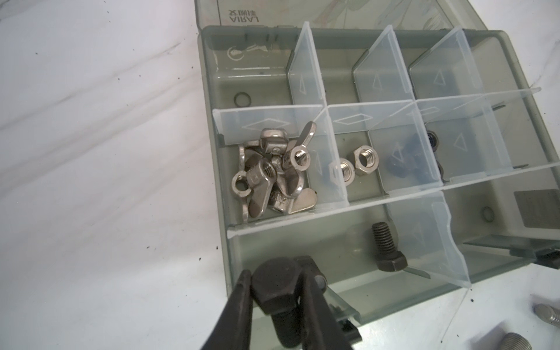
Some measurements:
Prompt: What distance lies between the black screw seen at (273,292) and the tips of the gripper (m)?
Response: approximately 0.017 m

